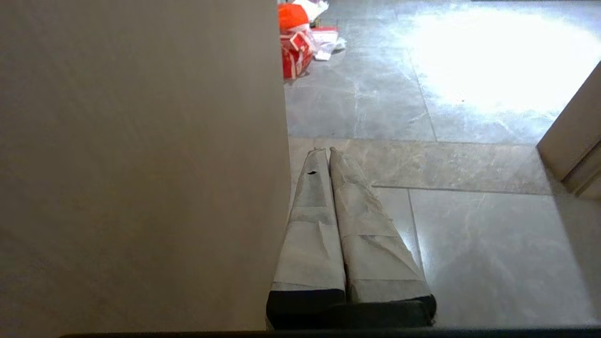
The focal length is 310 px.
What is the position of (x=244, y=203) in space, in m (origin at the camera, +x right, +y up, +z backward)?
(-0.080, -0.042, -0.440)

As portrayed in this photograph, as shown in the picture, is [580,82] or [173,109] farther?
[580,82]

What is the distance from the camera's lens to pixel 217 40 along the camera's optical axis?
1.016ft

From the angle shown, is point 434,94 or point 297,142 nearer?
point 297,142

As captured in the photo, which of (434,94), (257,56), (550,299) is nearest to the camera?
(257,56)

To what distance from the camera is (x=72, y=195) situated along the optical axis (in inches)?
5.31

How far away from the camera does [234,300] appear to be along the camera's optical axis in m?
0.400

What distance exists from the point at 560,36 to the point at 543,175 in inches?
50.95

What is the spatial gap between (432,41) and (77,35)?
2.021 meters

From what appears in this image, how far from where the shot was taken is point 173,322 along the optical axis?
9.23 inches

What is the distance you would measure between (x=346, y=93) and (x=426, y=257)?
85.7 centimetres

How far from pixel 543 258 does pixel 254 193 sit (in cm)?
87.1

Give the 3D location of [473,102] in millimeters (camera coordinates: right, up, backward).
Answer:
(783, 326, -1382)

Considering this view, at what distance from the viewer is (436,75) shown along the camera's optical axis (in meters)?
1.542

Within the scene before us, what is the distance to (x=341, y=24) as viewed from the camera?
6.600 feet

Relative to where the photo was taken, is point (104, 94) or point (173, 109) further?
point (173, 109)

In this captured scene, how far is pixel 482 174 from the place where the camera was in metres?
1.084

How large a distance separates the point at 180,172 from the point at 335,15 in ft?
7.176

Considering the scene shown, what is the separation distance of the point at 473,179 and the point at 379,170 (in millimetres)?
325

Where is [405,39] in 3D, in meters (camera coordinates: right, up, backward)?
(0.631, 0.811, -1.834)

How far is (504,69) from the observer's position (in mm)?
1567

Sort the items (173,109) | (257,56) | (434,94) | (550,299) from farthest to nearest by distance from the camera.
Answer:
(434,94), (550,299), (257,56), (173,109)

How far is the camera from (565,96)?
4.574 feet
